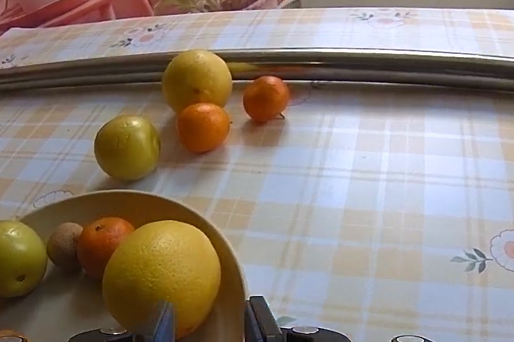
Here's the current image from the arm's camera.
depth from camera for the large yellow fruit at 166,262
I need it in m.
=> Approx. 0.218 meters.
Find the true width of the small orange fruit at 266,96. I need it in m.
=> Approx. 0.036 meters.
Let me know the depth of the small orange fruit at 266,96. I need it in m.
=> Approx. 0.346 meters.
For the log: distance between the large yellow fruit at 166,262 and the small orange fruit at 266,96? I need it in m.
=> Approx. 0.176 meters.
